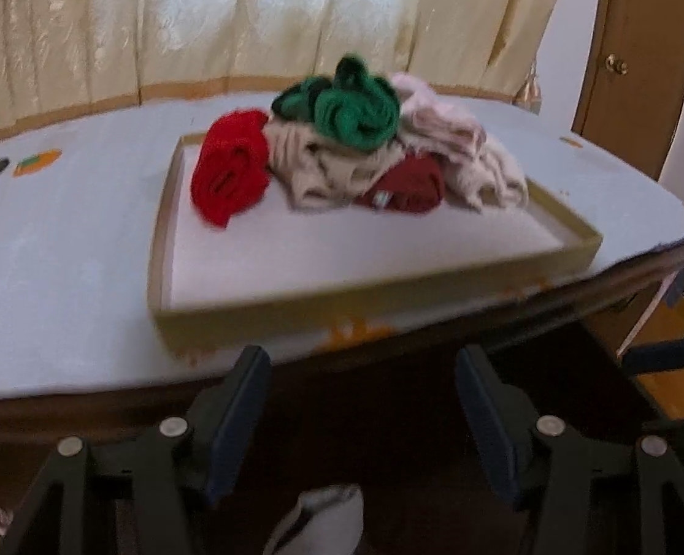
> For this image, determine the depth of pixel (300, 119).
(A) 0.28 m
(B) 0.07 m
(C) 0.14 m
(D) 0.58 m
A
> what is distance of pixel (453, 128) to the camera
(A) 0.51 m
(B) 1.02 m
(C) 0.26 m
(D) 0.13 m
C
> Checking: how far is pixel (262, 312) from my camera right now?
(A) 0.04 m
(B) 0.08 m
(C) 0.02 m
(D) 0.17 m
D
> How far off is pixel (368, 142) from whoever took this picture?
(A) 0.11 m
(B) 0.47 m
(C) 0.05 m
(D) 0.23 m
D
